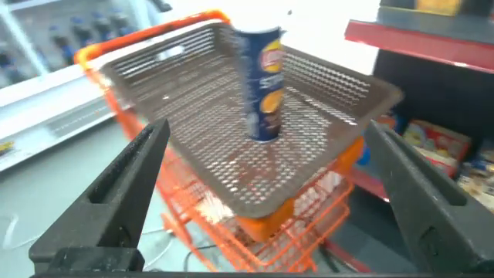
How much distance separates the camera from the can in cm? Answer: 33 cm
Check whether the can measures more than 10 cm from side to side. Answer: No
